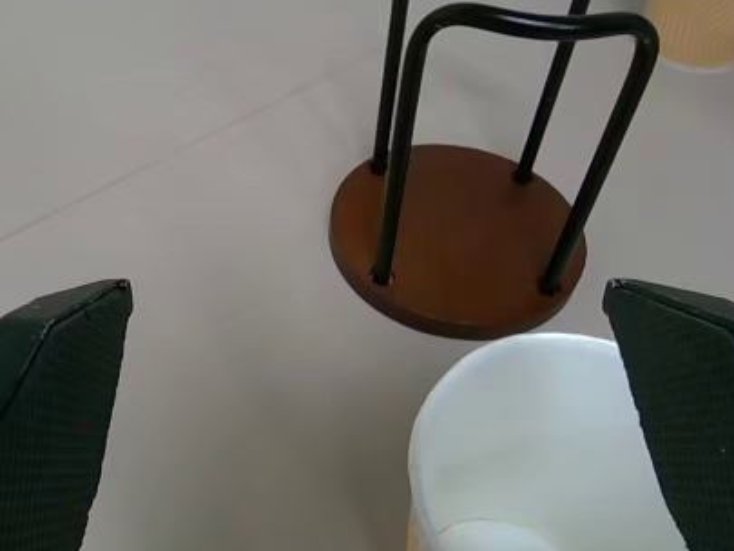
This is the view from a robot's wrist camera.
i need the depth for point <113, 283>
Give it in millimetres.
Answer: 96 mm
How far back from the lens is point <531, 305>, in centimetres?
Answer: 28.8 cm
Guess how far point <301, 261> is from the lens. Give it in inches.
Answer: 12.0 in
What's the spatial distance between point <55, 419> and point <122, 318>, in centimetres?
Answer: 2.8 cm
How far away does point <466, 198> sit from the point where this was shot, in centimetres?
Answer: 32.5 cm
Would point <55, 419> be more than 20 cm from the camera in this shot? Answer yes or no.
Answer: no
